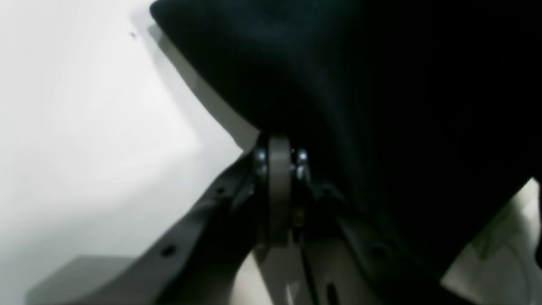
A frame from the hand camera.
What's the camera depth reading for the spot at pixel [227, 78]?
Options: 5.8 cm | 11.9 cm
11.9 cm
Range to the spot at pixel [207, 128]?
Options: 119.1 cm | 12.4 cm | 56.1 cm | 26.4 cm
12.4 cm
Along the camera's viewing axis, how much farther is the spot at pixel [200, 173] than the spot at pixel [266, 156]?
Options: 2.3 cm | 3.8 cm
2.3 cm
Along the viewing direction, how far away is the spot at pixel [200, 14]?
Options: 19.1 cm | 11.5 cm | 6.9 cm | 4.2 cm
11.5 cm
